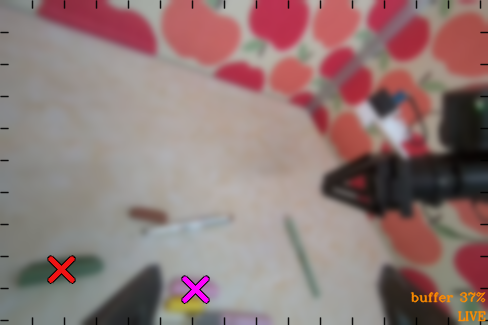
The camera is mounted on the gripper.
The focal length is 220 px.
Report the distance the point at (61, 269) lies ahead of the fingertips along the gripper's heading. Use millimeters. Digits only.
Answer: 77
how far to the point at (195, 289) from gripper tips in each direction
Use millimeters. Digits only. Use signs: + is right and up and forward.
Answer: (-86, -173, 108)
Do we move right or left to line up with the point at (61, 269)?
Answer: left
